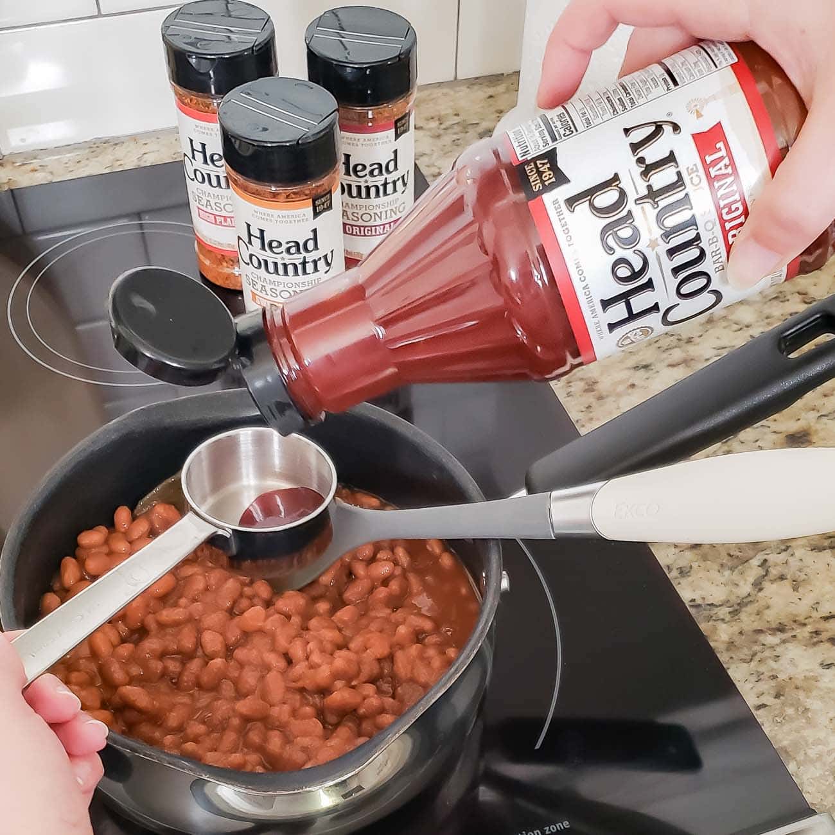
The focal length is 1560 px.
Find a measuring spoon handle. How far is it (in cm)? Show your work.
Position in the image: (107, 596)
Edge pixels: (24, 661), (207, 523)
Size in pixels = sqrt((207 - 24)**2 + (661 - 523)**2) = 229 px
Physical size ~ 8.7 cm
Distance from the camera = focal length * physical size / size in pixels = 1560 * 8.7 / 229 = 59.3 cm
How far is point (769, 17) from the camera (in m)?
0.546
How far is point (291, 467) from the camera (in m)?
0.727
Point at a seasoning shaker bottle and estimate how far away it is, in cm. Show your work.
Position in the image: (370, 116)
Edge pixels: (360, 6), (377, 241)
Size in pixels = sqrt((377 - 360)**2 + (241 - 6)**2) = 236 px
Physical size ~ 11.5 cm
Distance from the camera = focal length * physical size / size in pixels = 1560 * 11.5 / 236 = 76.0 cm
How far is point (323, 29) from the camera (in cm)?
76.0
